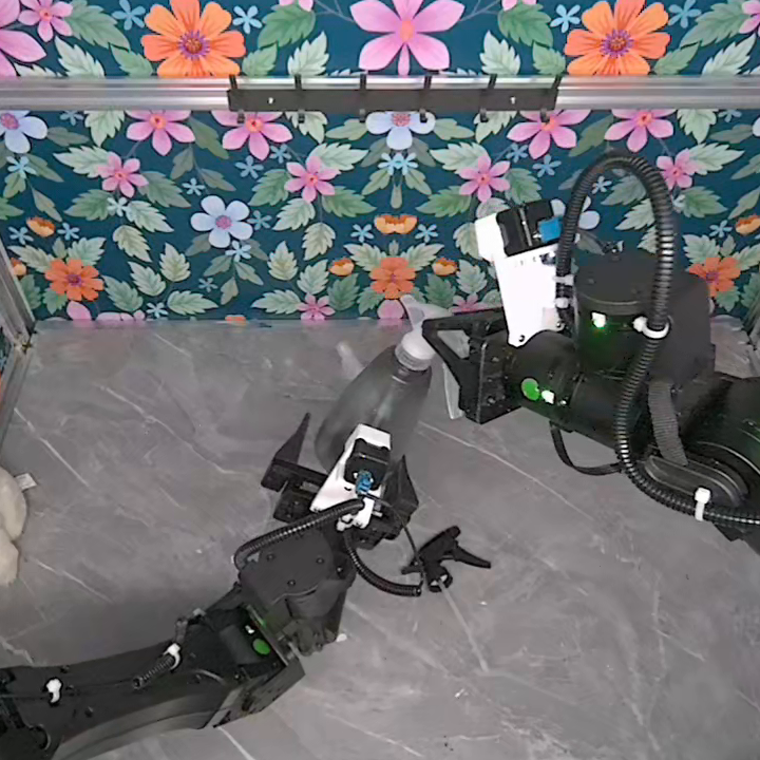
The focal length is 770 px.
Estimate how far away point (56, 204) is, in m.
1.095
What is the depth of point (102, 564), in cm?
96.5
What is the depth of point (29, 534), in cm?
99.5
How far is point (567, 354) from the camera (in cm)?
50.7
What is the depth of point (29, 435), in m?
1.106
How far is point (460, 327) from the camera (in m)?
0.571
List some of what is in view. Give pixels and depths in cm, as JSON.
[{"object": "black hook rail", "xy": [493, 99], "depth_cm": 93.6}]
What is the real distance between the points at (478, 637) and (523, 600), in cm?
7.6
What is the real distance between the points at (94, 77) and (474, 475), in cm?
70.4
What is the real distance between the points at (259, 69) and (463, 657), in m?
0.743
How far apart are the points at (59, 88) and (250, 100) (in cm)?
23.9
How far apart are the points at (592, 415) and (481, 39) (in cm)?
61.7
